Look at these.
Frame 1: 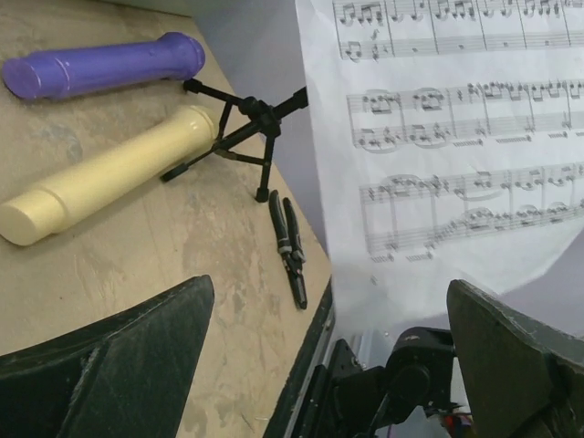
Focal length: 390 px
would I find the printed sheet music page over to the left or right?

right

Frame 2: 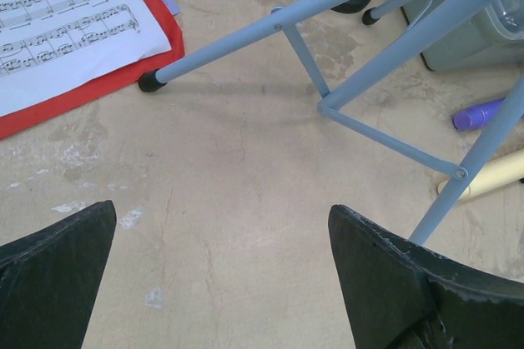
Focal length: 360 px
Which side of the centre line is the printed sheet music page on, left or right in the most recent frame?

left

